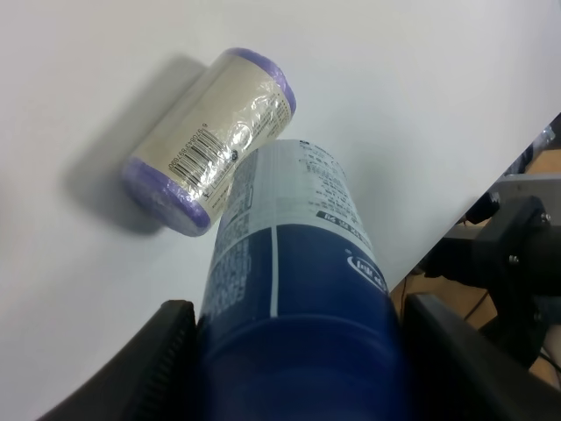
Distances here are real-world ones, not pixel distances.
The segment joining the spot at (x=80, y=365) and the spot at (x=254, y=135) has a length of 7.1 inches.
The segment joining the spot at (x=472, y=335) and the spot at (x=504, y=117) has a length of 22.9 inches.
The segment joining the spot at (x=318, y=91) and the spot at (x=313, y=257) has a length of 14.2 inches.
The range from the camera to the spot at (x=318, y=91) is 17.7 inches.
The distance between the lens and the spot at (x=80, y=365) is 13.2 inches.
The spot at (x=504, y=117) has a depth from the camera of 24.4 inches.
The depth gap between the spot at (x=472, y=335) and the farther spot at (x=227, y=140) is 9.1 inches.
